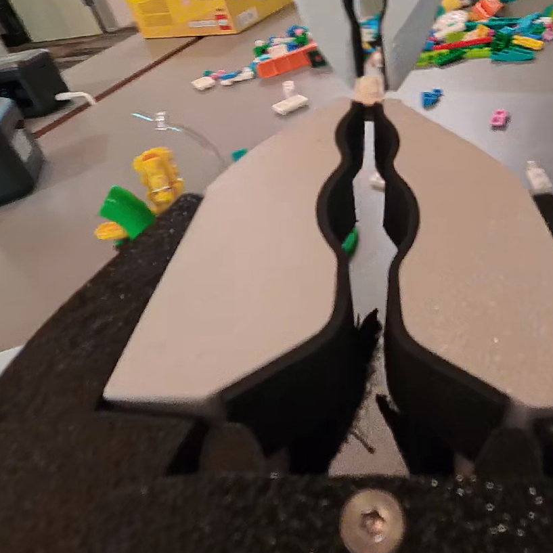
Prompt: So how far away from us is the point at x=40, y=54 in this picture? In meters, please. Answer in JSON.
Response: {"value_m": 0.574}

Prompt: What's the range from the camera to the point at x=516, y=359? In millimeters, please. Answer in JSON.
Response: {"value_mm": 68}

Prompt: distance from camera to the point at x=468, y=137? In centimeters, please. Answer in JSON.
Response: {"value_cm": 30.5}

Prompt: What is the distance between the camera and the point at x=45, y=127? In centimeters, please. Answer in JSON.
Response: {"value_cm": 56.2}

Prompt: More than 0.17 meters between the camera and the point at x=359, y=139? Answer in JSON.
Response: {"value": false}

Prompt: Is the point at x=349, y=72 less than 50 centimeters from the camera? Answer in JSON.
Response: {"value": true}

